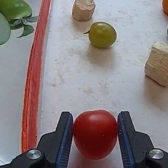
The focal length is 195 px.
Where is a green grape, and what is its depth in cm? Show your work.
Pixel: (102, 34)
Opposite edges: (89, 28), (114, 42)
Apparent size = √((114 - 89)² + (42 - 28)²) = 29 px
Actual size ≈ 2.8 cm
Depth = focal length · actual size / apparent size = 195 · 2.8 / 29 = 18.8 cm
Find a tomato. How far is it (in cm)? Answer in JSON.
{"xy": [95, 134], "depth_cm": 11.4}
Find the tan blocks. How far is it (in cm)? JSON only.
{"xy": [162, 64], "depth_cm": 16.4}
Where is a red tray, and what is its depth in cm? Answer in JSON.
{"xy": [38, 37], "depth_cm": 16.2}
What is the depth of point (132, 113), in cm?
16.3
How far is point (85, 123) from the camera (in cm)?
11.7
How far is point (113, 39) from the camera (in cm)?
19.1
